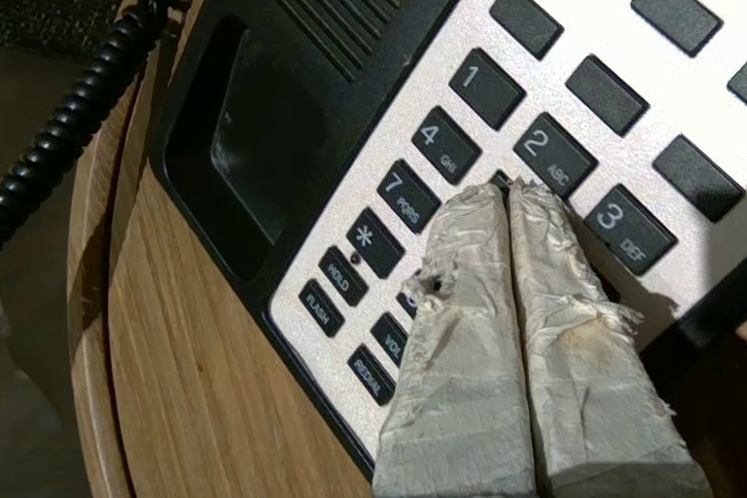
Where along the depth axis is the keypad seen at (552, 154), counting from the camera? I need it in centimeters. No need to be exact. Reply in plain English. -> The keypad seen at (552, 154) sits 12 cm from the camera.
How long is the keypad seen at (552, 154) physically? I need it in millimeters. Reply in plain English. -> At its longest, the keypad seen at (552, 154) measures roughly 14 mm.
